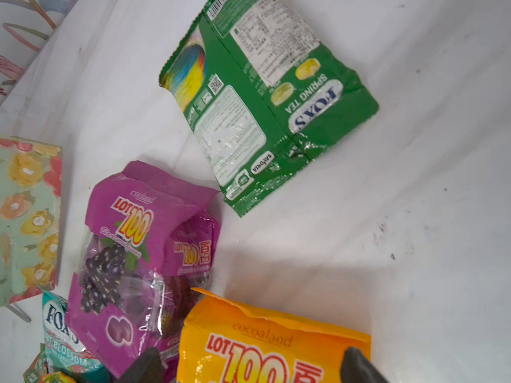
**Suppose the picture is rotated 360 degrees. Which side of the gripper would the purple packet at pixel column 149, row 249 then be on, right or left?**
left

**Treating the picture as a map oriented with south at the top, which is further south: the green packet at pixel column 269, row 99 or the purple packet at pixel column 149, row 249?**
the green packet

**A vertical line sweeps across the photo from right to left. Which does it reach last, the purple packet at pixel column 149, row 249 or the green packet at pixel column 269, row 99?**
the purple packet

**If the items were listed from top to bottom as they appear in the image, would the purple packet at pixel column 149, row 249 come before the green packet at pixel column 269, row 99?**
no

